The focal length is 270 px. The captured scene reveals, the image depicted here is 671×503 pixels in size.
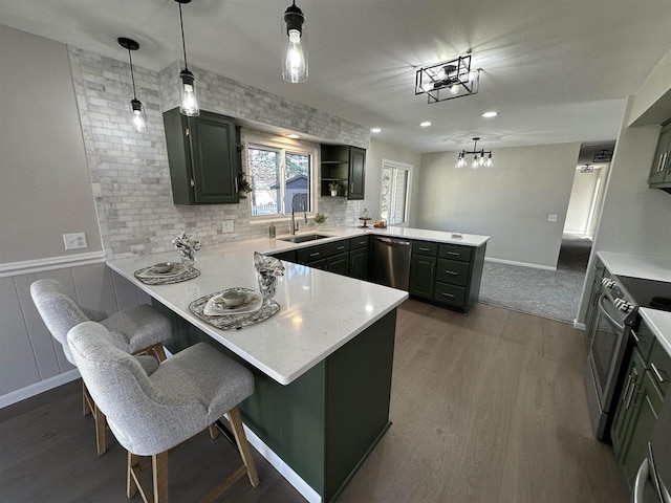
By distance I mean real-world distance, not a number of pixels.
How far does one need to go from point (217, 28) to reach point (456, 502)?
2.99m

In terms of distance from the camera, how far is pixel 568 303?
369cm

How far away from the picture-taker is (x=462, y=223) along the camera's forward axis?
246 inches

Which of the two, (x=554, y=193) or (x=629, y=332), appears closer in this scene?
(x=629, y=332)

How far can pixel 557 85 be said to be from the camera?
241 cm

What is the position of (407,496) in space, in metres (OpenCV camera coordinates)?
(0.36, 1.22, 1.33)

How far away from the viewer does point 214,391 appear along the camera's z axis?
113 cm

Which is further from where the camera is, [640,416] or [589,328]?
[589,328]

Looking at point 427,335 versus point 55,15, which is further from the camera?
point 427,335

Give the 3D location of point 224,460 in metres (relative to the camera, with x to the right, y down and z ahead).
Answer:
(-0.63, 1.19, 1.52)

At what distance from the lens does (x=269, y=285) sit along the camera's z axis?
50.5 inches

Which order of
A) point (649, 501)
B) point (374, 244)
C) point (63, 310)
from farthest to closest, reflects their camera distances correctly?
point (374, 244)
point (63, 310)
point (649, 501)

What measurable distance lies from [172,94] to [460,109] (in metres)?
2.99

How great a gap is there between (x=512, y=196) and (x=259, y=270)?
598cm

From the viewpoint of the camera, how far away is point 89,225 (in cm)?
210

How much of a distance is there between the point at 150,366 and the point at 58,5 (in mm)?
2052

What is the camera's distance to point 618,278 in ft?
6.34

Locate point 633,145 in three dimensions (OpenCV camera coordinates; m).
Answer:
(2.85, -1.02, 2.55)

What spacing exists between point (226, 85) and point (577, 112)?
3.89 metres

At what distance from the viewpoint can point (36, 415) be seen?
5.91ft

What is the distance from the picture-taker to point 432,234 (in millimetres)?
3752

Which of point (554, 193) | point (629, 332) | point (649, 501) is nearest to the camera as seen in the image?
point (649, 501)

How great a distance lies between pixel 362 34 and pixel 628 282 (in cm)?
248
